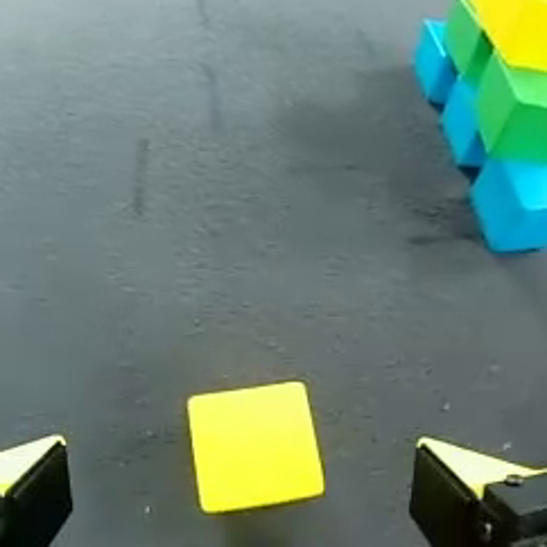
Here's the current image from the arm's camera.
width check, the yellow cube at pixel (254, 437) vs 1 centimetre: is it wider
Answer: yep
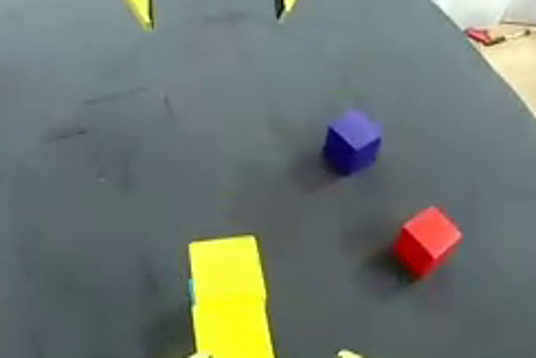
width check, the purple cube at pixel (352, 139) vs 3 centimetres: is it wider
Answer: yep
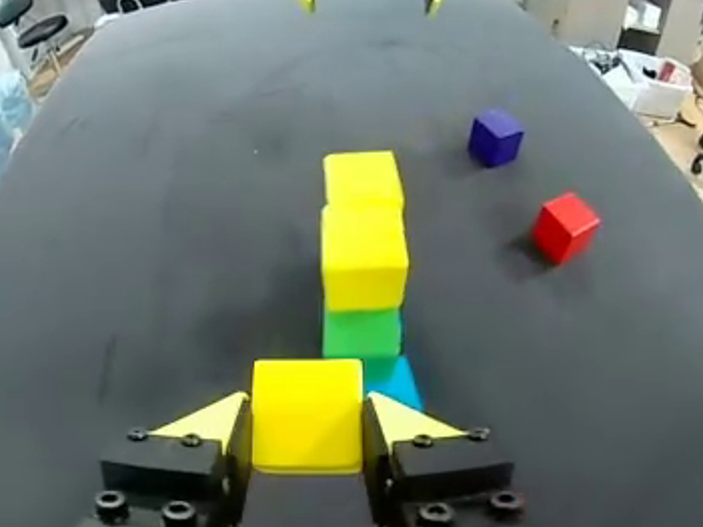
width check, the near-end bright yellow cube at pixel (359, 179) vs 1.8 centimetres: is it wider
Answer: yep
